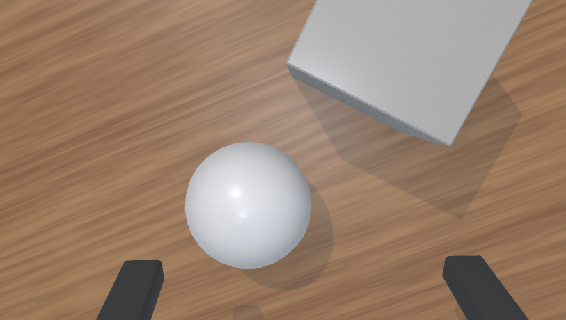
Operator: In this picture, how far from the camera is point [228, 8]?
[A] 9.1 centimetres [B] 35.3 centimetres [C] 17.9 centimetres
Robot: C
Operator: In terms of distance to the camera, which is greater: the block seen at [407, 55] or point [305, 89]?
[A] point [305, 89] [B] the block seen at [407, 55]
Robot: A
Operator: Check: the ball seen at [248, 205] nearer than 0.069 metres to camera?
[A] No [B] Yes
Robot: A
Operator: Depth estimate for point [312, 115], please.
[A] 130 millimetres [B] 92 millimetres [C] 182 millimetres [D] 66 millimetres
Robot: C
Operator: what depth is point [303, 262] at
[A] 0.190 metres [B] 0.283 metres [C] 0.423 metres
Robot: A
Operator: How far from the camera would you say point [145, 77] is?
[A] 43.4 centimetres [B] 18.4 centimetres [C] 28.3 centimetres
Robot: B
